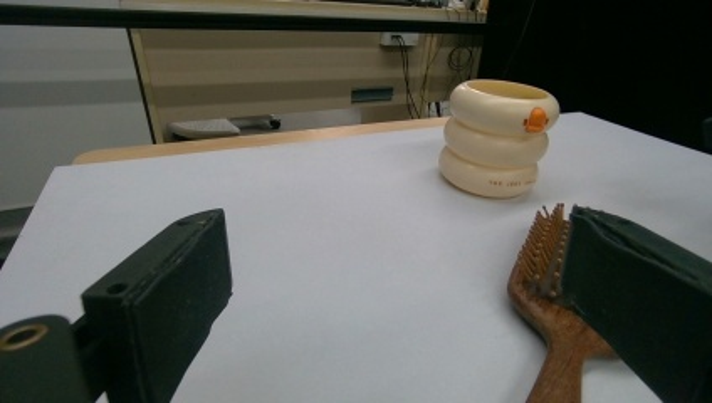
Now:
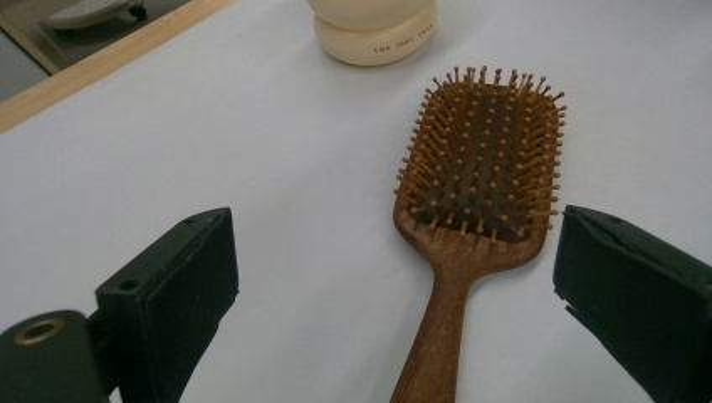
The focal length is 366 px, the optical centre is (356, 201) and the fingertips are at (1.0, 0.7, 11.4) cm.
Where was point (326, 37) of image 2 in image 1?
[447, 165]
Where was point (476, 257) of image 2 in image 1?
[590, 335]
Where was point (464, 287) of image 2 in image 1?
[581, 355]
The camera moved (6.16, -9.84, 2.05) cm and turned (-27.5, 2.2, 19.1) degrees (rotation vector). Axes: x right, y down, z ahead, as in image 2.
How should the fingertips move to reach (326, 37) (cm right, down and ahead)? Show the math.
Same point in image 1: (447, 165)
Lens distortion: small
Corrected for the turn = (447, 165) rotated by (27.5, -2.2, -19.1) degrees = (396, -67)
Disparity in y = -67 - 37 = -104 px
Pixels from centre = -67 - 201 = -268 px
Depth = (focal length × move down - pixels from centre × move ahead) / disparity = (366 × (-9.84) - (-268) × 2.05) / (-104) = (-3601.44 - (-549.4)) / (-104) = -3052.04 / (-104) = 29.3 cm
Right of the camera = (x - centre x) × depth / focal length = (326 - 356) × 29.3 / 366 = -2.4 cm
Down from the camera = (y - centre y) × depth / focal length = (37 - 201) × 29.3 / 366 = -13.1 cm
From the fingertips = (right, down, depth) - fingertips = (-2.4, -13.1, 29.3) - (1.0, 0.7, 11.4) = (-3.4, -13.8, 17.9) cm
Would the fingertips close on that exact spot? no
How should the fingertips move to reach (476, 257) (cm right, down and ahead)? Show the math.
Same point in image 1: (590, 335)
Lens distortion: small
Corrected for the turn = (590, 335) rotated by (27.5, -2.2, -19.1) degrees = (570, 77)
Disparity in y = 77 - 257 = -180 px
Pixels from centre = 77 - 201 = -124 px
Depth = (focal length × move down - pixels from centre × move ahead) / disparity = (366 × (-9.84) - (-124) × 2.05) / (-180) = (-3601.44 - (-254.2)) / (-180) = -3347.24 / (-180) = 18.6 cm
Right of the camera = (x - centre x) × depth / focal length = (476 - 356) × 18.6 / 366 = 6.1 cm
Down from the camera = (y - centre y) × depth / focal length = (257 - 201) × 18.6 / 366 = 2.8 cm
From the fingertips = (right, down, depth) - fingertips = (6.1, 2.8, 18.6) - (1.0, 0.7, 11.4) = (5.1, 2.1, 7.2) cm
Would the fingertips close on that exact spot? no
